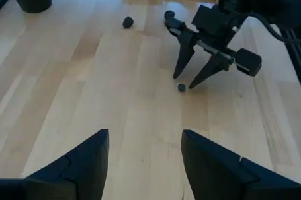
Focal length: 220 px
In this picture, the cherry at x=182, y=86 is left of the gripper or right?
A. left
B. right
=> B. right
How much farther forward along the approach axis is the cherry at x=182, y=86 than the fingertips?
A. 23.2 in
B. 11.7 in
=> B. 11.7 in
